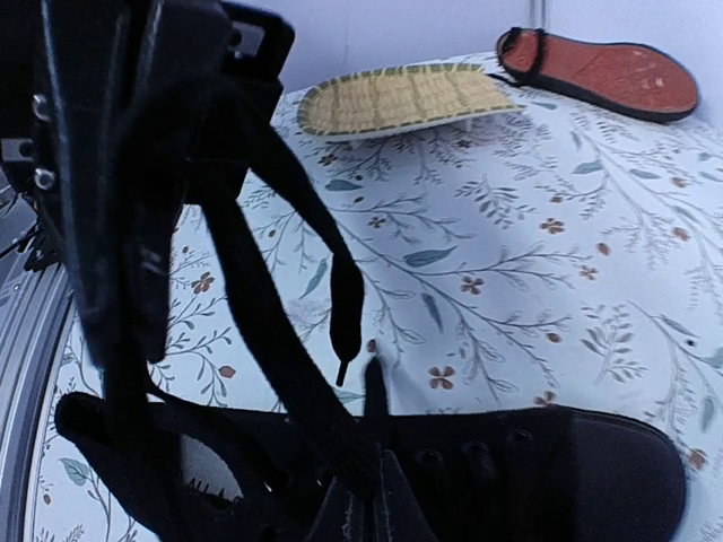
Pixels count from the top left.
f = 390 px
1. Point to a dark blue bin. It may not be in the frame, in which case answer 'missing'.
missing
